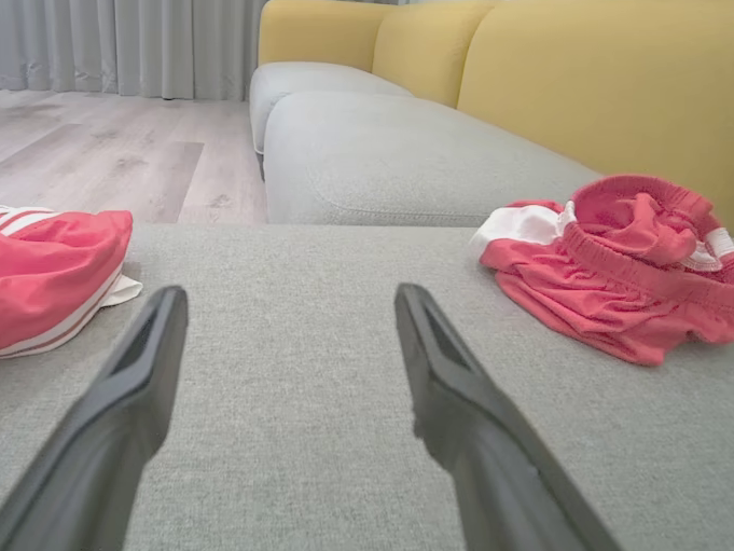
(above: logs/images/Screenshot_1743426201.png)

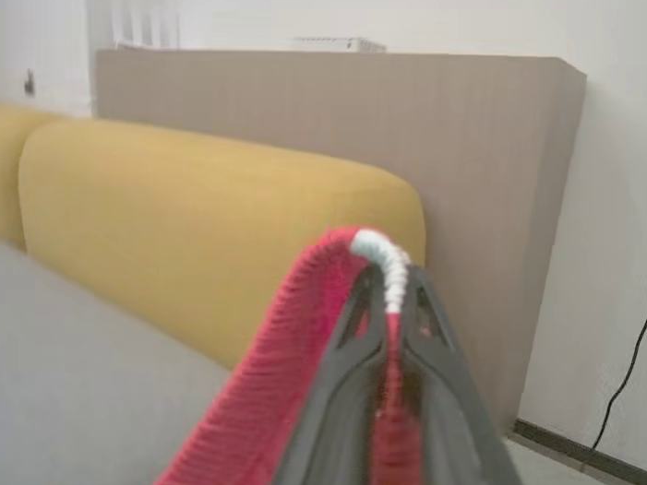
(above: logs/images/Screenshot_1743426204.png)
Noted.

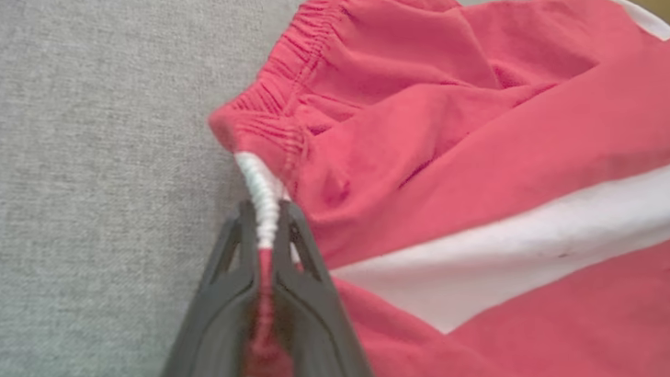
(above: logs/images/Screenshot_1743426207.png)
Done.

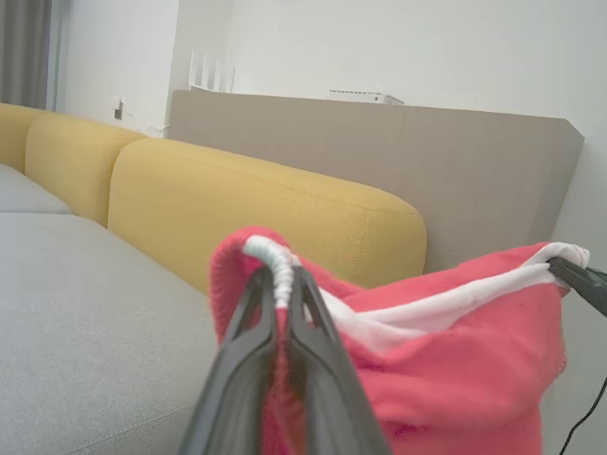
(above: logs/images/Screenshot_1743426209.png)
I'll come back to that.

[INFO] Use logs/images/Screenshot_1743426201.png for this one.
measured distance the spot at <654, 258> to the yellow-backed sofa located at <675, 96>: 0.71 m
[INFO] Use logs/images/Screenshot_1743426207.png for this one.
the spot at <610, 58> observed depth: 0.22 m
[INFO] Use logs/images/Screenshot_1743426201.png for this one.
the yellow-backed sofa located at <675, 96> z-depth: 0.90 m
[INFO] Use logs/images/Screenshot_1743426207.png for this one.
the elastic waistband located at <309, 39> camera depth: 0.17 m
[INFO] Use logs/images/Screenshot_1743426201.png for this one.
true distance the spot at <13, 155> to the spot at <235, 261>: 1.97 m
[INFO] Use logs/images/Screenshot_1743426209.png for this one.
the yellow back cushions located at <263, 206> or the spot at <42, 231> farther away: the spot at <42, 231>
